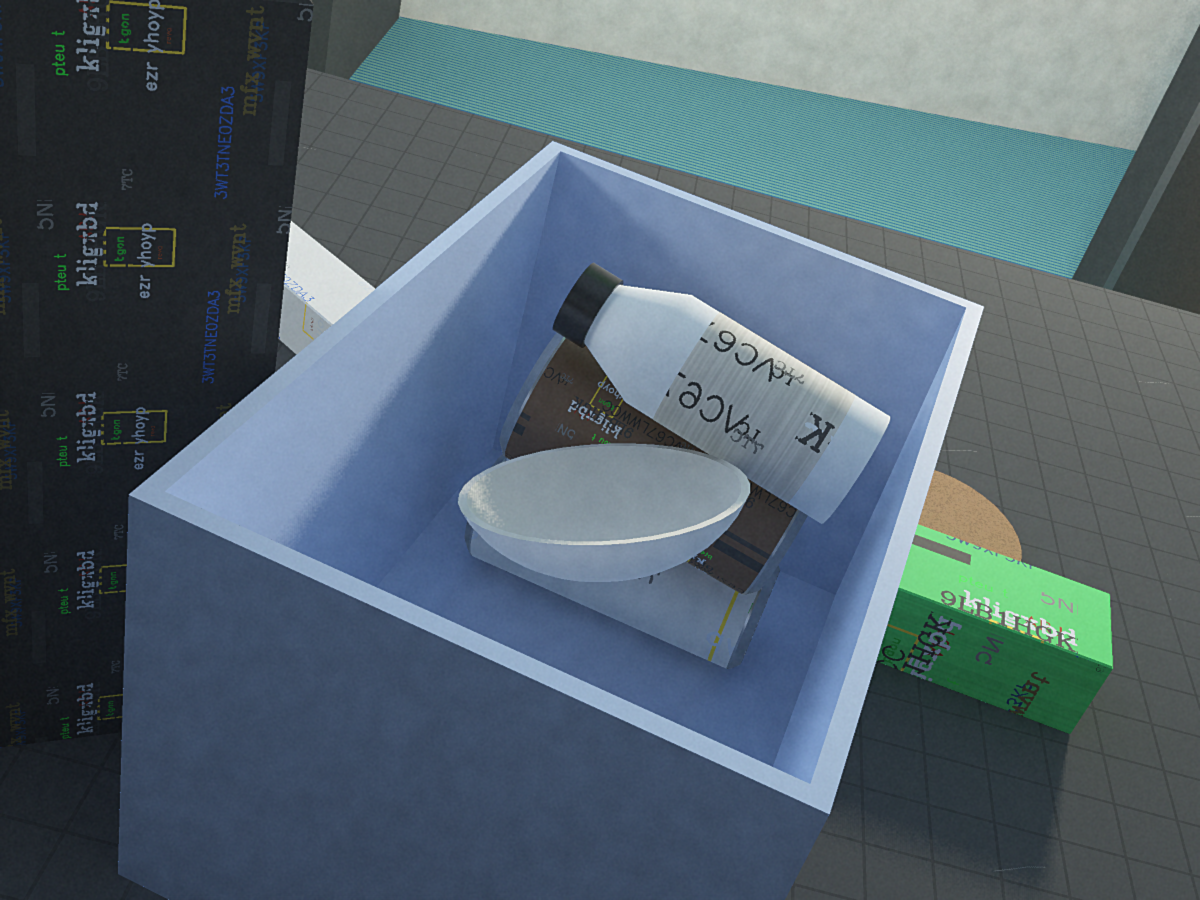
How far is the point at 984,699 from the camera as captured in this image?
62.8cm

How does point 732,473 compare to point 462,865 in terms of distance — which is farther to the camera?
point 732,473

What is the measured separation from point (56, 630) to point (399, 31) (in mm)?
3166

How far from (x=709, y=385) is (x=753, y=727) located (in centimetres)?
17.1

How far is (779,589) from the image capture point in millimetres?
656

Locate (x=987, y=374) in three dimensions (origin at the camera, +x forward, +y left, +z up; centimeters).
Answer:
(87.9, -25.1, 4.9)

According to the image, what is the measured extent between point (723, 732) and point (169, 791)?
0.239 m

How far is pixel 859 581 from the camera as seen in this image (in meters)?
0.501

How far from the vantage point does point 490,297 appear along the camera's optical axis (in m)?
0.583

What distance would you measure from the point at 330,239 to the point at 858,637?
1.745 feet

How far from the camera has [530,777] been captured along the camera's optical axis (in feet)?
1.189

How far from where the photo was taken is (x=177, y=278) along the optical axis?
395 millimetres

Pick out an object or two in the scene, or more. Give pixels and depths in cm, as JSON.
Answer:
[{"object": "bowl", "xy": [604, 508], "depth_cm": 51.5}]

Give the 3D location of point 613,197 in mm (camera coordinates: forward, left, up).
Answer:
(597, -6, 111)

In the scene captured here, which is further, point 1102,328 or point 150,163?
point 1102,328

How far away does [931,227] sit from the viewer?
3205mm

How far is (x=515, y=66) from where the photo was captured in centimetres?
340.3

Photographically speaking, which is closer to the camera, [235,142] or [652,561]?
[235,142]
